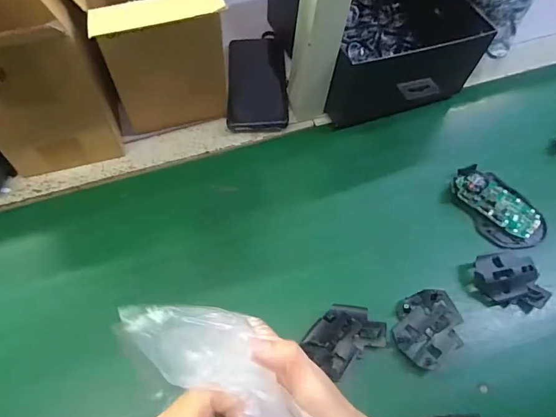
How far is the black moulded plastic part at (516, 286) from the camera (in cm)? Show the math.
Edge pixels: (478, 292), (549, 292)
Physical span ≈ 7.5 cm
Span in the image = 549 - 478 = 71 px
Focal length ≈ 400 px
Distance from the camera = focal length × physical span / span in the image = 400 × 7.5 / 71 = 42.3 cm
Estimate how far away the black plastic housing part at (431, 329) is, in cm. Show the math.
Edge pixels: (426, 289), (426, 370)
Physical span ≈ 8.3 cm
Span in the image = 370 - 289 = 81 px
Distance from the camera = focal length × physical span / span in the image = 400 × 8.3 / 81 = 41.0 cm
